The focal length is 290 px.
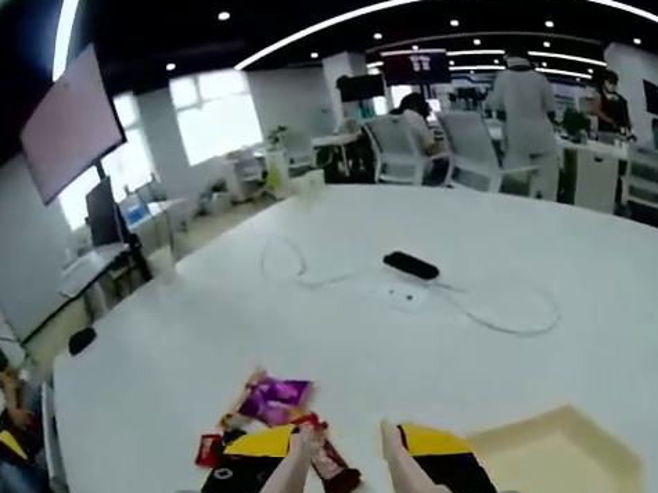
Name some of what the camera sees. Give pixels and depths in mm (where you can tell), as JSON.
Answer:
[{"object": "white cable", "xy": [517, 333]}, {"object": "container", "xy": [565, 467], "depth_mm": 139}, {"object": "purple packet", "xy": [270, 398], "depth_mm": 299}, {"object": "red packet", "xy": [333, 467], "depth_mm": 201}]

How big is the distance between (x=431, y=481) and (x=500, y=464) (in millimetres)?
216

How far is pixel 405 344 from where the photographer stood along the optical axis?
354 millimetres

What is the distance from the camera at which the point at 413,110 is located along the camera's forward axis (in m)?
1.977

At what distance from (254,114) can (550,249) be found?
5.779m

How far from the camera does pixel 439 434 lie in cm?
8.0

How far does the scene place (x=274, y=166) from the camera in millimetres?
4103

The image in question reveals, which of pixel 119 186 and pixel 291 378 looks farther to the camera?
pixel 119 186

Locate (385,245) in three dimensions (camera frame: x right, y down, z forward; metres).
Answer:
(0.120, -0.002, 0.616)

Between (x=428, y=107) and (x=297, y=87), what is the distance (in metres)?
4.414

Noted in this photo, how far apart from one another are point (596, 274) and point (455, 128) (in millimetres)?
1403

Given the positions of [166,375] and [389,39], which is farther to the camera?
[389,39]

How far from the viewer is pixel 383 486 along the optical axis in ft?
0.634

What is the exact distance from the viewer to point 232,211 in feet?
15.067

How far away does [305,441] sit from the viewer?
82mm

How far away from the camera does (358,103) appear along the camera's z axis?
373.1cm

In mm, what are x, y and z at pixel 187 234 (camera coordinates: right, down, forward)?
(-2099, -233, 4028)
